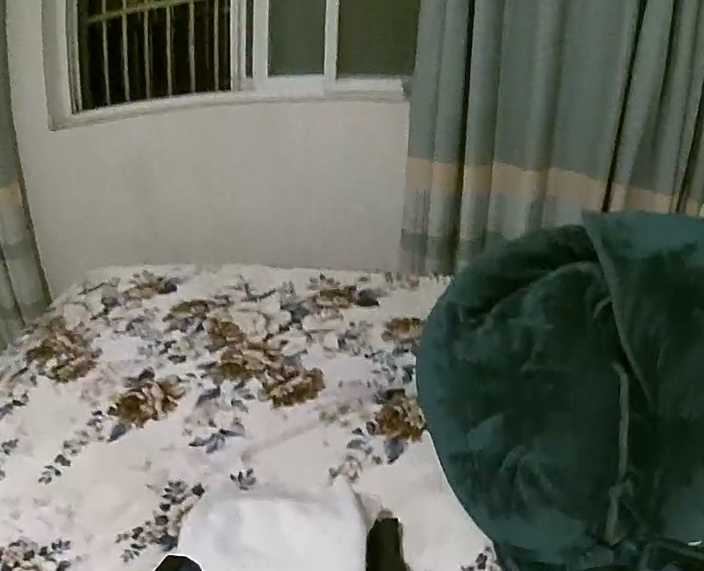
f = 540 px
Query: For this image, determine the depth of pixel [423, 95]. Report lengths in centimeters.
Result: That's 162.2 centimeters.
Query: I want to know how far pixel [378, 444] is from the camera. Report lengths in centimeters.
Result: I'd say 107.2 centimeters.
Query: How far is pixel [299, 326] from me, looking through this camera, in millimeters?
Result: Estimated at 1486 millimeters.
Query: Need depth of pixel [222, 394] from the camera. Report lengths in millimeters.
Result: Around 1217 millimeters.
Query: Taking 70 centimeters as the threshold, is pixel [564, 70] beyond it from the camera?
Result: Yes
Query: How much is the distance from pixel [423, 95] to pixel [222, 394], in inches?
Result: Roughly 42.0 inches.
